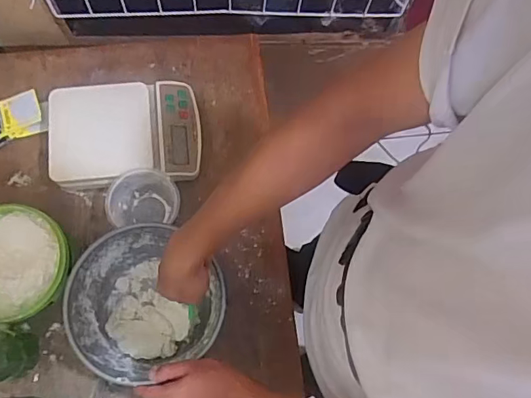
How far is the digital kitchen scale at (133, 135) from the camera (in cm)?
73.1
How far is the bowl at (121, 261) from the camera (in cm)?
65.4
